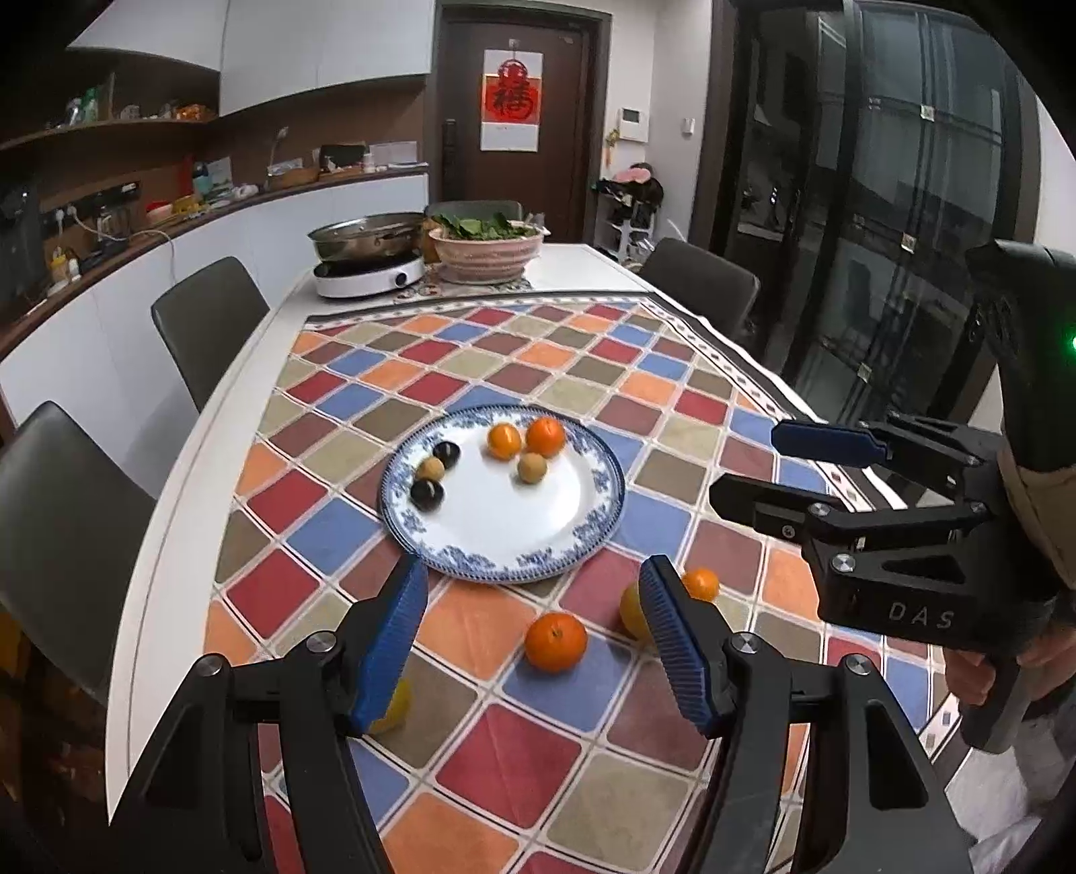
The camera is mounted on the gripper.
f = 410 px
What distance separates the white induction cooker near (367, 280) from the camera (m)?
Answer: 0.703 meters
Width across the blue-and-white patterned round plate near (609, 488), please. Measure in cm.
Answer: 21.4 centimeters
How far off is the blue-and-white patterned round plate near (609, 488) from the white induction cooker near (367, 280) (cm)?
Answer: 63.6 centimeters
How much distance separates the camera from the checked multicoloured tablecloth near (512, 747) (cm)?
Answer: 20.7 centimeters
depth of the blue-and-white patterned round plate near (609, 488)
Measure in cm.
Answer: 36.2 centimeters
